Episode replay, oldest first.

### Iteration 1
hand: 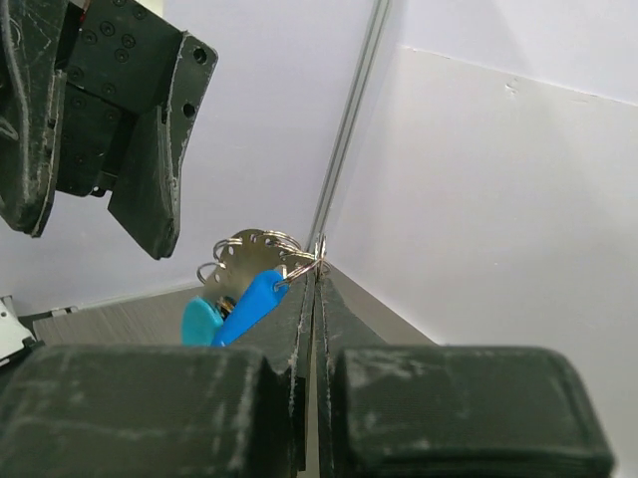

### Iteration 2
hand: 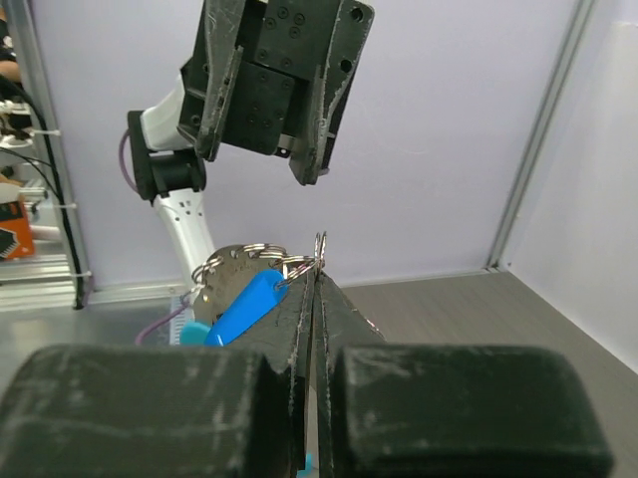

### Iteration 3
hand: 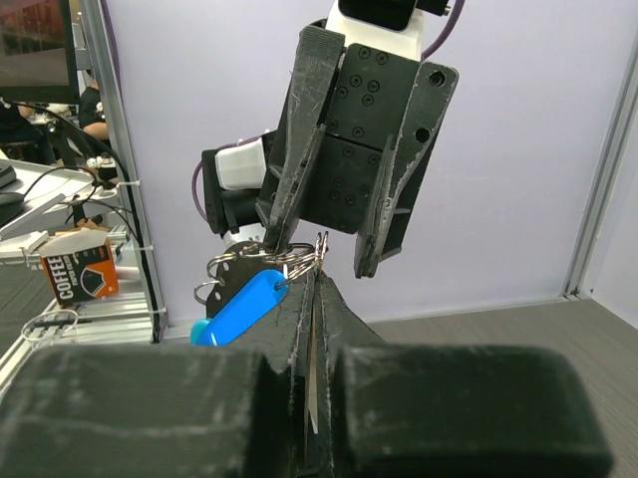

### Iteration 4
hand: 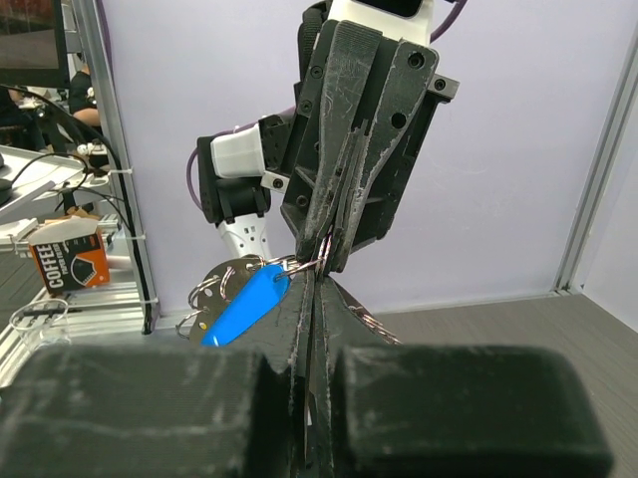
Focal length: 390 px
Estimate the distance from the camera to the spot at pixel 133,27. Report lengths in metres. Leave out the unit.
0.617

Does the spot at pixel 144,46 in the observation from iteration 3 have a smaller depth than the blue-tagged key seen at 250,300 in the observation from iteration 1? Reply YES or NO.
NO

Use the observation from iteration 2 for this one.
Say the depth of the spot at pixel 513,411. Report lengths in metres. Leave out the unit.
0.031

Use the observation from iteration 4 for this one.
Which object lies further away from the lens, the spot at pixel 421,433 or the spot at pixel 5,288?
spot at pixel 5,288

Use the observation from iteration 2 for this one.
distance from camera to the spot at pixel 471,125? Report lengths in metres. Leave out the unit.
0.871

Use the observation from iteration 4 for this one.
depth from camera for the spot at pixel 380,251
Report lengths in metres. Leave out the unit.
0.890

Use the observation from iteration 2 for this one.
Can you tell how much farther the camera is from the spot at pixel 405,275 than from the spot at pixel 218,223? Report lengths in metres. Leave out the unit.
0.215

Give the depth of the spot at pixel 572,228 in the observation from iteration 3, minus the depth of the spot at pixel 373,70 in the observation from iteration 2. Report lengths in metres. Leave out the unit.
0.188

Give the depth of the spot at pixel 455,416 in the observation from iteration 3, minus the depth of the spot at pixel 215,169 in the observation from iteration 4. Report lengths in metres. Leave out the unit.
-0.497

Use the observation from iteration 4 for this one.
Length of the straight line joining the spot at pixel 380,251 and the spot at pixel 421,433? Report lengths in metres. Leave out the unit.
0.870

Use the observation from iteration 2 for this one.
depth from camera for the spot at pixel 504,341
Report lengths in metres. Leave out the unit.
0.780

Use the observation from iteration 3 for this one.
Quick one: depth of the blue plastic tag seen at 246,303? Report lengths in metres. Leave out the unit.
0.140

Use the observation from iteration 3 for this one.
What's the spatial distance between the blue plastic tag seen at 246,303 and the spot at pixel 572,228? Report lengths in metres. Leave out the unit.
1.024

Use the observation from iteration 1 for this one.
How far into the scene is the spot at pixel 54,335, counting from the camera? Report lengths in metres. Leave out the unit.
0.638

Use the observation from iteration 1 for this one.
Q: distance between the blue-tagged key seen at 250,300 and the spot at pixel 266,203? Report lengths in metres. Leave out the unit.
0.853

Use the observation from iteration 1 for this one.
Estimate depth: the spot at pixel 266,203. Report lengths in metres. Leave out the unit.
0.978

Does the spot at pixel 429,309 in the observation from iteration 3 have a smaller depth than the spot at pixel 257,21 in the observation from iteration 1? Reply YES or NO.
NO

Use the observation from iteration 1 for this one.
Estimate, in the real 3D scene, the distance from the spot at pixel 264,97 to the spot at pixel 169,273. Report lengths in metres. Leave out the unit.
0.450

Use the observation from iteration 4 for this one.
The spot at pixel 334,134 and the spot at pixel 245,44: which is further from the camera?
spot at pixel 245,44

